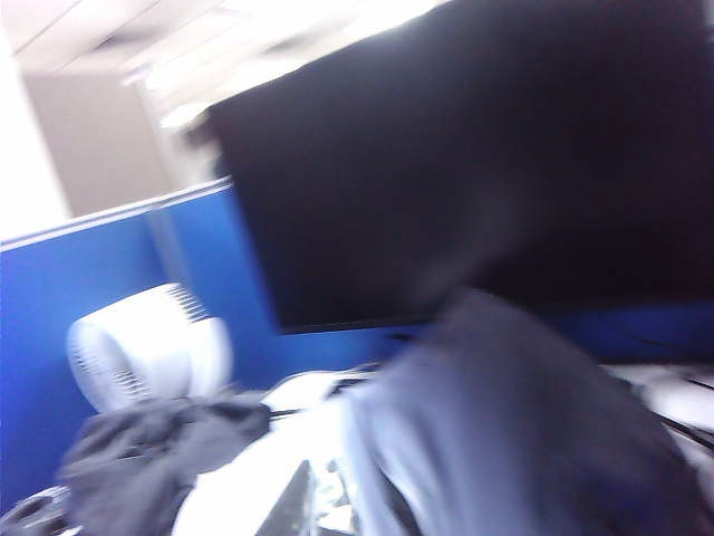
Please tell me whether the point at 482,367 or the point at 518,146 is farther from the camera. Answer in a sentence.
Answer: The point at 518,146, it's more distant.
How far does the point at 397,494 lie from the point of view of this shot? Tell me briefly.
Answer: 39.6 centimeters from the camera.
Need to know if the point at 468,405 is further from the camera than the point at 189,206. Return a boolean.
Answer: False
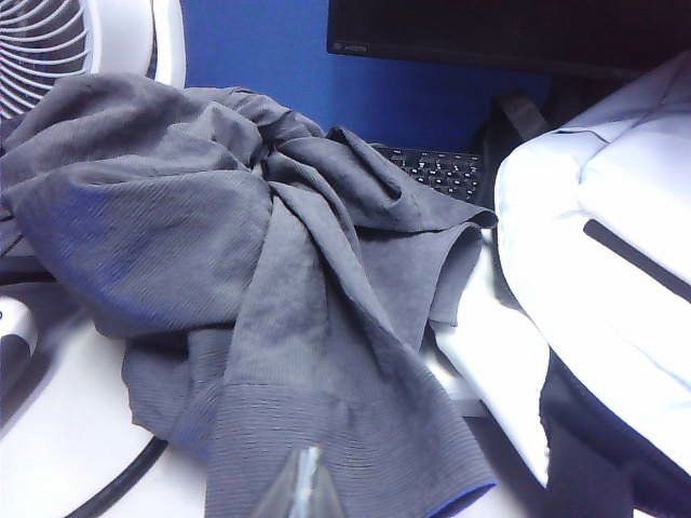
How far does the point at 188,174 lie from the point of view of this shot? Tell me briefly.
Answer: 24.8 centimeters from the camera.
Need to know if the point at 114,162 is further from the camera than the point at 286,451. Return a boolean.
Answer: True
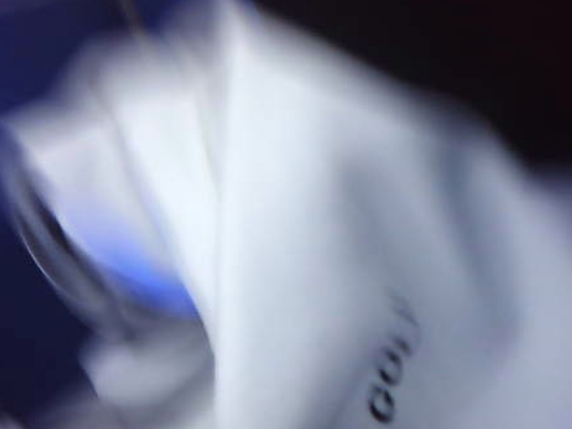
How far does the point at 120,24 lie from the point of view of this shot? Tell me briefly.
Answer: 76.1 centimeters from the camera.
